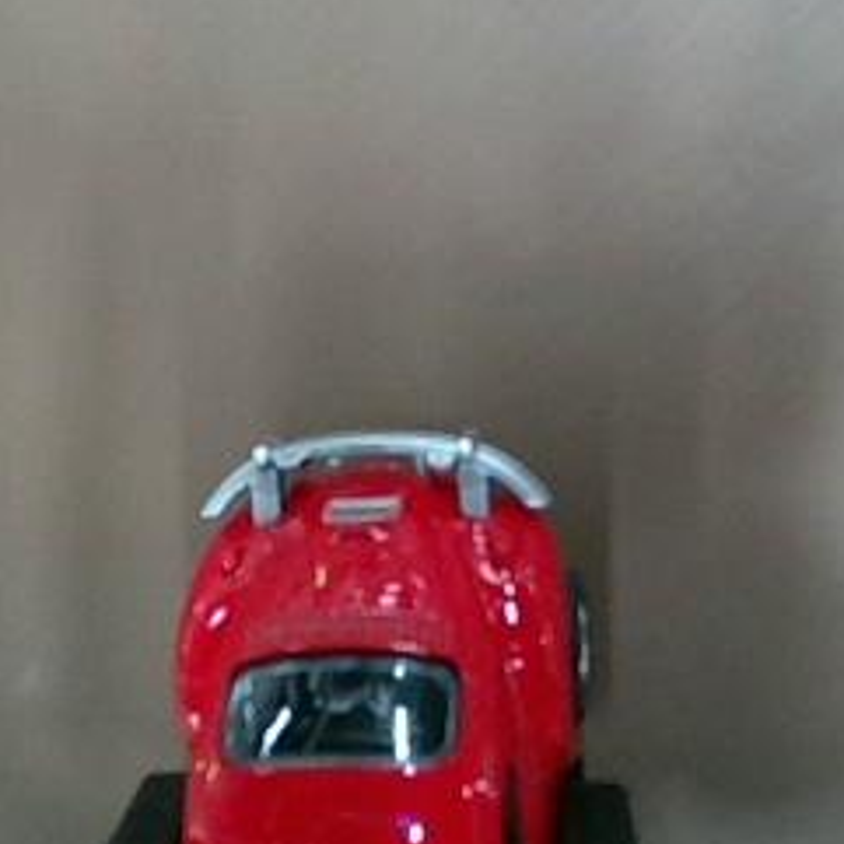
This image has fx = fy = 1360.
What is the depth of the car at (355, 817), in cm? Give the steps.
Physical size ≈ 3.8 cm
Opposite edges: (187, 817), (558, 817)
Size in the image = 558 - 187 = 371 px
Depth = focal length * physical size / size in the image = 1360 * 3.8 / 371 = 13.9 cm
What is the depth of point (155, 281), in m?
0.170
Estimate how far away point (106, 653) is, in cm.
17.7
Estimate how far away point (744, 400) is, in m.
0.163
